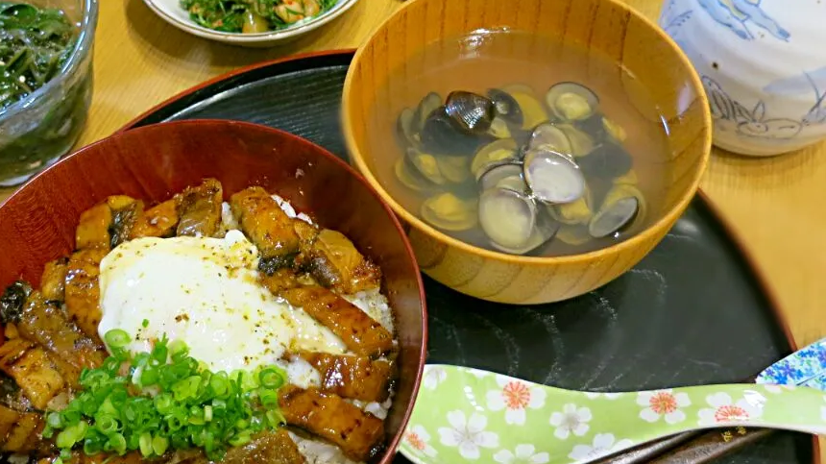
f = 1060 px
### Depth estimate for the wooden soup bowl located at column 564, row 27, please.
A: 24 centimeters B: 37 centimeters
B

### For a 8.8 centimeters opening, is the wooden soup bowl located at column 564, row 27 narrow enough?
A: Yes B: No
B

### How long is the poached egg at its longest point?
A: 2 centimeters B: 4 centimeters C: 8 centimeters D: 1 centimeter
C

### What is the depth value of the poached egg?
A: 33 centimeters B: 60 centimeters
A

### Any idea how far the wooden soup bowl located at column 564, row 27 is from the poached egg located at column 203, row 303?
A: 16 centimeters B: 22 centimeters
A

